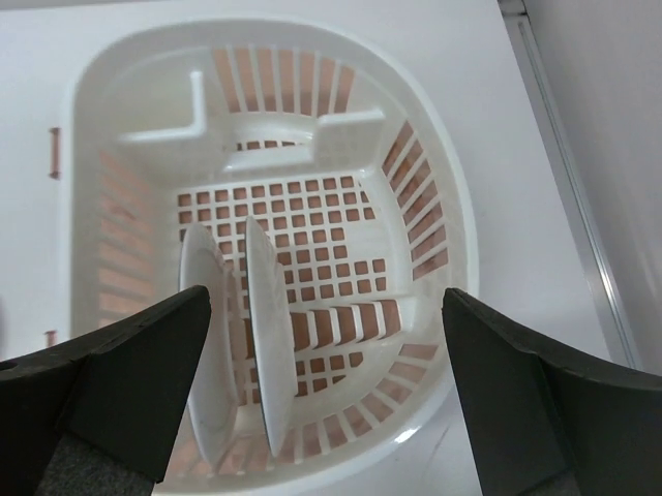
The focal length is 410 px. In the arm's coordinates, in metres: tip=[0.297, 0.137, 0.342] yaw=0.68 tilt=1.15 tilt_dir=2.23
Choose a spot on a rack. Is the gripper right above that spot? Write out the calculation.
Rack: pixel (269, 33)
Going straight down, the gripper lands at: (326, 337)
Error right in the image ≈ -0.057 m
Error up in the image ≈ 0.275 m
Image right, in the arm's axes = (cos(yaw), sin(yaw)) = (cos(0.68), sin(0.68)) = (0.778, 0.629)
Image up, in the arm's axes = (-sin(yaw), cos(yaw)) = (-0.629, 0.778)
Move = error right * image right + error up * image up = -0.057 * (0.778, 0.629) + 0.275 * (-0.629, 0.778) = (-0.217, 0.178) m
New position = tip + move = (0.297, 0.137) + (-0.217, 0.178) = (0.080, 0.315) m
Distance to move = sqrt((-0.217)^2 + 0.178^2) = 0.281 m
Lined up (within 0.02 m)? 0.281 >= 0.02, so no
